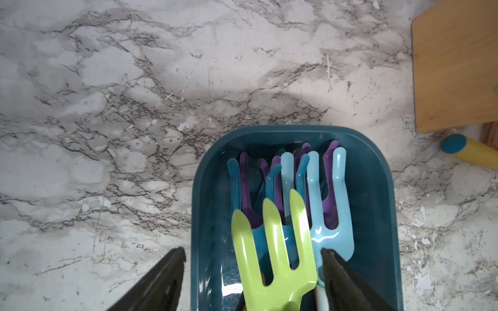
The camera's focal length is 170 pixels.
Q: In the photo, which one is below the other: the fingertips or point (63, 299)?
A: Point (63, 299)
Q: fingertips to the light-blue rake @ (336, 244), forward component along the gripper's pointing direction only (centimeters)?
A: 4.9 cm
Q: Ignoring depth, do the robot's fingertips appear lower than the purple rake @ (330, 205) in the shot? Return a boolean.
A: True
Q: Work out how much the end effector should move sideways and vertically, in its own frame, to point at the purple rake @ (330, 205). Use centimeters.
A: 7.8 cm right; 2.9 cm down
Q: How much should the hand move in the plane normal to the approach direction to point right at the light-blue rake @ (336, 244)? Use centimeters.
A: 7.9 cm right; 5.2 cm down
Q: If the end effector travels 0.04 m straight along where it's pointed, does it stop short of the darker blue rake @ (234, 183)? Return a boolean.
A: True
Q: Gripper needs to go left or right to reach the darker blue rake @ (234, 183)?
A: Left
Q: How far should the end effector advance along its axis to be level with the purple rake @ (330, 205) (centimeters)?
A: 7.2 cm
